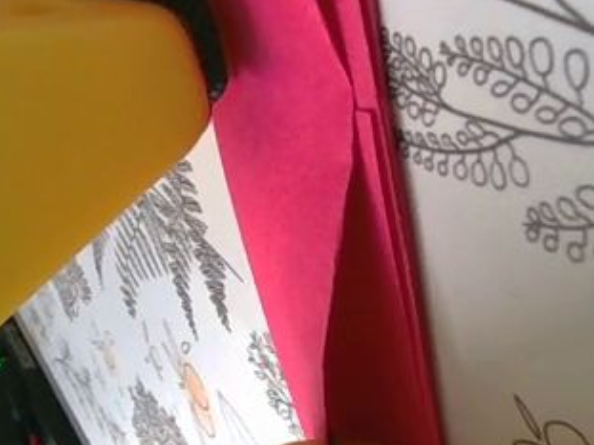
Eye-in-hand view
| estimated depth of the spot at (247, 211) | 9.9 cm |
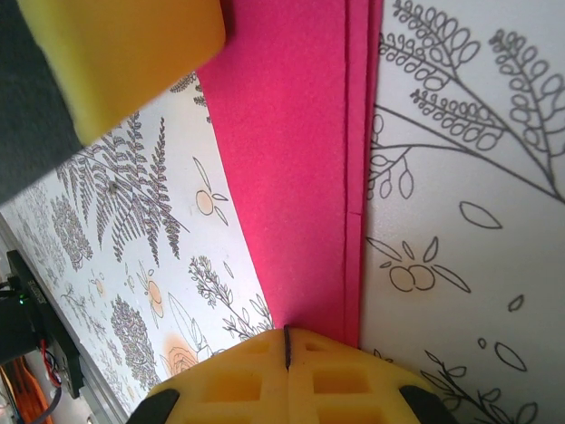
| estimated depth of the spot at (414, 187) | 6.0 cm |
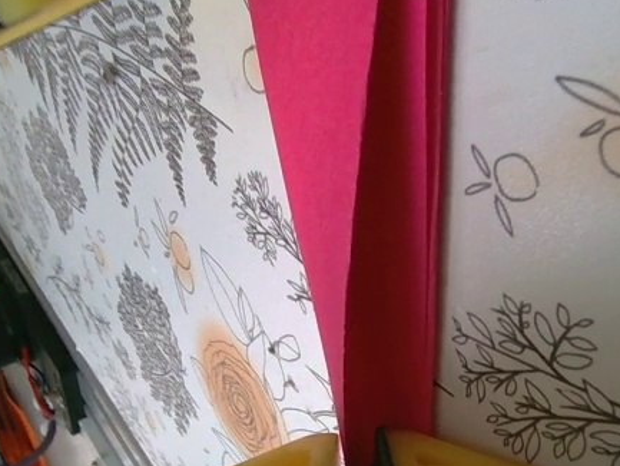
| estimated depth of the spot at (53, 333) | 35.6 cm |
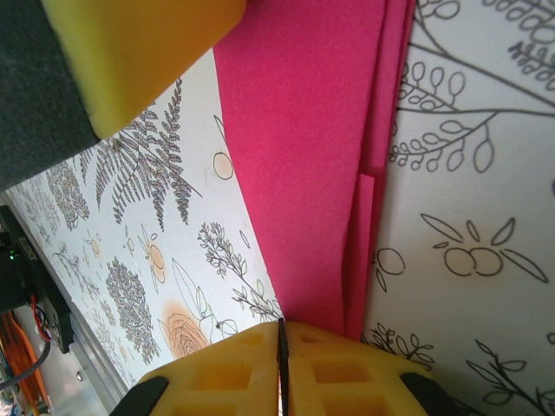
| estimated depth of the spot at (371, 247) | 6.8 cm |
